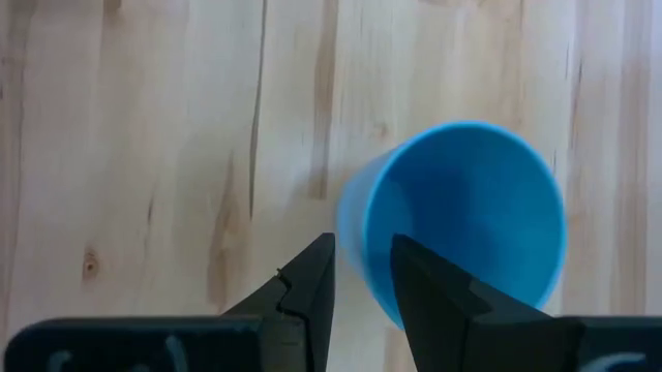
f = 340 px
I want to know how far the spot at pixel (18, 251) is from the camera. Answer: Approx. 6.8 inches
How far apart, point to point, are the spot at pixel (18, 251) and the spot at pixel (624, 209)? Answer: Approx. 15.6 inches
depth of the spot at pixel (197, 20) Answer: Approx. 7.6 inches
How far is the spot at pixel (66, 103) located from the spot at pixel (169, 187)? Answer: Approx. 2.7 inches
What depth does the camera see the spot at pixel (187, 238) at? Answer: Approx. 7.5 inches
